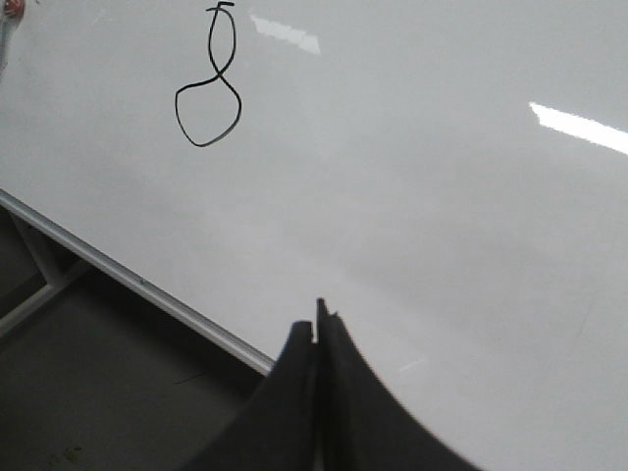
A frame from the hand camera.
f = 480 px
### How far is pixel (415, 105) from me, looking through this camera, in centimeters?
Looks like 34.6 centimeters.

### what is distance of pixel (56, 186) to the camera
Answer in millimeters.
Estimated at 532 millimeters.

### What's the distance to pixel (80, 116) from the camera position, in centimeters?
Roughly 49.9 centimeters from the viewpoint.

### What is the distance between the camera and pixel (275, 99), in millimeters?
About 402 millimeters.

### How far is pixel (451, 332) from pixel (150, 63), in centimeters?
Around 35.3 centimeters.

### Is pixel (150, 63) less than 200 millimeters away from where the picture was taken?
No

